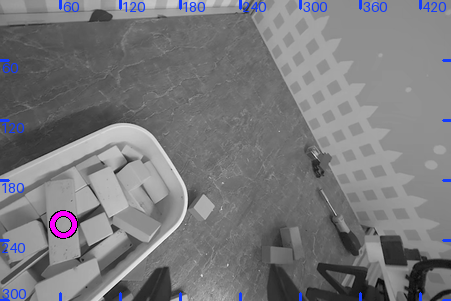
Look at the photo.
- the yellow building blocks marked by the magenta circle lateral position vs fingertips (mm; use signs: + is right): -184
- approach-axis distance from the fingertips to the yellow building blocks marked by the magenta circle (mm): 137
